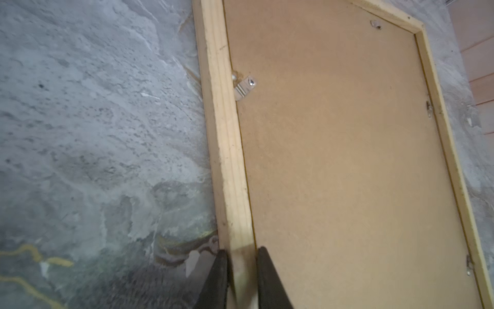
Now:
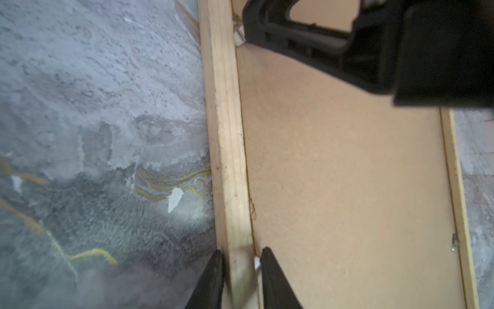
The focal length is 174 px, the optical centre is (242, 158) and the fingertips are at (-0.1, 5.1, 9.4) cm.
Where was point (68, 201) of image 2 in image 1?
[92, 280]
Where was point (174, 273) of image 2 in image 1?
out of view
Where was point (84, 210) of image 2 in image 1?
[106, 287]
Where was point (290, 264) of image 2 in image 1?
out of view
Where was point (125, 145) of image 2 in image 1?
[144, 215]
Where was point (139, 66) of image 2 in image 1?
[156, 136]
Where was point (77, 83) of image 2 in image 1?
[100, 161]
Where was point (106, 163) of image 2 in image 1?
[126, 236]
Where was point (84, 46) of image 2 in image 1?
[106, 126]
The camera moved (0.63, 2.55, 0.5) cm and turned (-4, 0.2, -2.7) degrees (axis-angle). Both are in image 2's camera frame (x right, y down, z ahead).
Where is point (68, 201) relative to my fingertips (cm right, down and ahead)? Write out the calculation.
Same point in image 1: (92, 280)
Lens distortion: small, but non-square pixels can throw off triangulation
Depth by eye ≈ 7.8 cm
Right of the camera ≈ -7.9 cm
Down from the camera ≈ 1.8 cm
Offset = (right, down, depth) - fingertips = (-7.9, 1.8, 7.8) - (-0.1, 5.1, 9.4) = (-7.8, -3.3, -1.6) cm
Is that point where the fingertips would close? no
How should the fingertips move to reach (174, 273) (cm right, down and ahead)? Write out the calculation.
Same point in image 1: out of view, so can't triangulate
Depth by eye ≈ 9.4 cm
Right of the camera ≈ -3.7 cm
Down from the camera ≈ 5.8 cm
Offset = (right, down, depth) - fingertips = (-3.7, 5.8, 9.4) - (-0.1, 5.1, 9.4) = (-3.6, 0.7, 0.0) cm
Is that point where the fingertips would close? maybe
